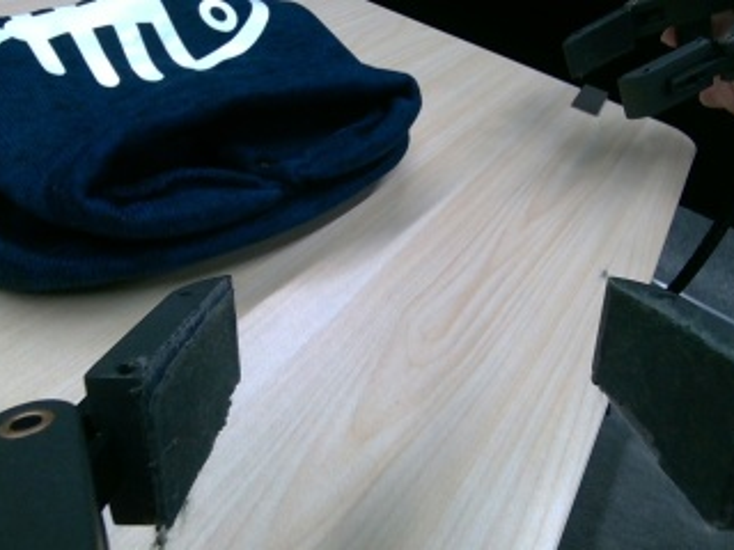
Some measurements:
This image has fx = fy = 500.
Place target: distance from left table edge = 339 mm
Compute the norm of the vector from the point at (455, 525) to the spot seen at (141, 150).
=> The spot seen at (141, 150) lies at a distance from the point at (455, 525) of about 15.9 centimeters.
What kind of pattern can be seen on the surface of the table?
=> The tabletop has a light wood-grain pattern with flowing lines.
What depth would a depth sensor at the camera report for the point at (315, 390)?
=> The estimated depth of the point at (315, 390) from the camera is 17.6 centimeters.
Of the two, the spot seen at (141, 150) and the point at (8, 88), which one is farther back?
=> As for the spot seen at (141, 150) and the point at (8, 88), the farther away is the point at (8, 88).
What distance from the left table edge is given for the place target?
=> 339 mm
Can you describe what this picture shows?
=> A folded dark blue piece of fabric with a white design lies on a light wooden table, with black gripper fingers in the foreground and another dark gripper-like device at the upper right.
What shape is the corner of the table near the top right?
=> The corner is rounded.
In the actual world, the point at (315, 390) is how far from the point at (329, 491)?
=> The vector from the point at (315, 390) to the point at (329, 491) has a length of 3.5 centimeters.
